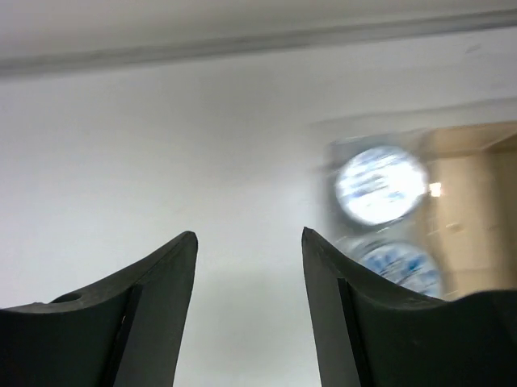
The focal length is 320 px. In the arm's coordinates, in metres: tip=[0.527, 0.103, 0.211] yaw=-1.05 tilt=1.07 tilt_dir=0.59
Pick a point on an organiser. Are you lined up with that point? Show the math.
Organiser: pixel (477, 201)
Spot straight below the gripper: (280, 248)
Offset right in the picture: about 0.193 m
Offset up in the picture: about 0.040 m
Picture right, in the arm's axes = (cos(yaw), sin(yaw)) = (cos(-1.05), sin(-1.05)) = (0.498, -0.867)
Picture up, in the arm's axes = (-sin(yaw), cos(yaw)) = (0.867, 0.498)
Move = offset right * picture right + offset up * picture up = 0.193 * (0.498, -0.867) + 0.040 * (0.867, 0.498) = (0.131, -0.147) m
Goal = tip + move = (0.527, 0.103) + (0.131, -0.147) = (0.658, -0.044) m
Distance to move = sqrt(0.131^2 + (-0.147)^2) = 0.197 m
Lined up (within 0.02 m)? 0.197 >= 0.02, so no
